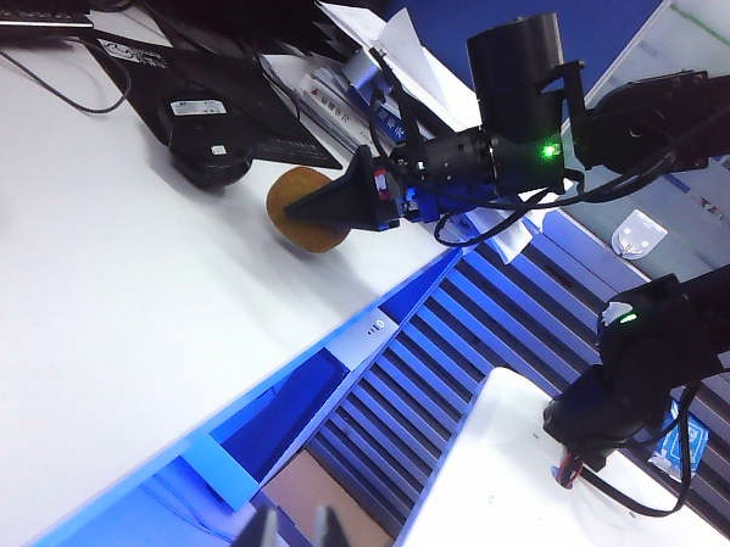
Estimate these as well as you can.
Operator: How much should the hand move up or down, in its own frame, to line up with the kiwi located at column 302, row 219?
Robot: down by 2.9 in
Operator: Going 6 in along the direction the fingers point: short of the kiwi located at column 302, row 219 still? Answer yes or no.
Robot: yes
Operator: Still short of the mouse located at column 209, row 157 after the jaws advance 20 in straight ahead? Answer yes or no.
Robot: no
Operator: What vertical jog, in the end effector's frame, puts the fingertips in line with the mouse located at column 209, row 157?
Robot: down by 1.5 in
